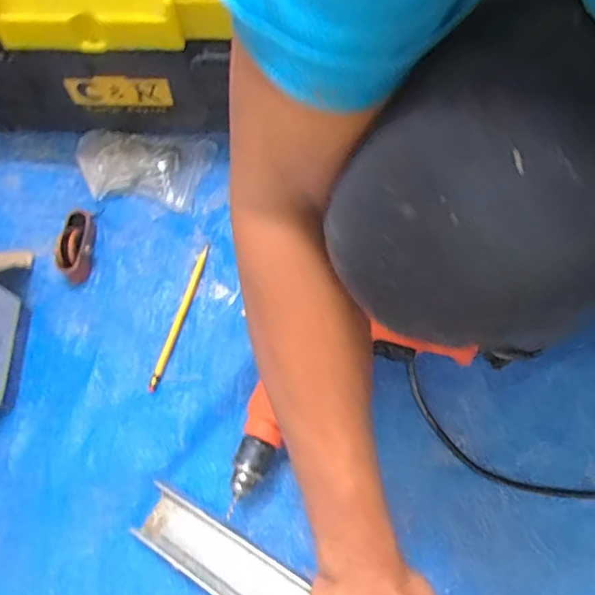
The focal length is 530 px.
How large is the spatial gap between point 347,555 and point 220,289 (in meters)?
0.302

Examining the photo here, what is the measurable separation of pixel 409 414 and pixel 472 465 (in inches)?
3.09

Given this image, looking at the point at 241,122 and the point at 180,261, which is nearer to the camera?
the point at 241,122

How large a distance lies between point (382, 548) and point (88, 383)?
32.9cm

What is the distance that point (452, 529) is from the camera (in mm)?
500

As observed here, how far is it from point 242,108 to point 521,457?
43.3cm

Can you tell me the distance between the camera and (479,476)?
1.695 feet

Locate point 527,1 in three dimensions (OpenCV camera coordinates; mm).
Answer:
(102, -131, 232)

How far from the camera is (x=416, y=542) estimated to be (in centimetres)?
49.3

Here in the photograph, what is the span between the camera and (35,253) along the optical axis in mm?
583

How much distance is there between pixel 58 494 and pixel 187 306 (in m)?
0.211

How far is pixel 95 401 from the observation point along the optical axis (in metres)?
0.527

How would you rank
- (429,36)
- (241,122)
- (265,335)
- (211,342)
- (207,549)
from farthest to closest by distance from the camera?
1. (211,342)
2. (207,549)
3. (265,335)
4. (241,122)
5. (429,36)

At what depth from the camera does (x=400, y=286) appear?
0.224 metres

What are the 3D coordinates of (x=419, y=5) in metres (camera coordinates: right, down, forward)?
(0.046, -0.112, 0.202)

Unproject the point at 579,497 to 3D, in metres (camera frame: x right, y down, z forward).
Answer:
(0.268, 0.191, 0.508)

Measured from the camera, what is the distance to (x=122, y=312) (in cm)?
56.5

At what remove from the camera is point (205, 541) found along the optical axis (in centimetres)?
48.3

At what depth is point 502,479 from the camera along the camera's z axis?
1.692 ft

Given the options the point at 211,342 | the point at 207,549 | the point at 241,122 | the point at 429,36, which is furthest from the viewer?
the point at 211,342

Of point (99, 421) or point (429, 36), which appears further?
point (99, 421)

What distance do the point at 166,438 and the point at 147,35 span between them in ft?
1.224

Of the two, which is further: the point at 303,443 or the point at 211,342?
the point at 211,342
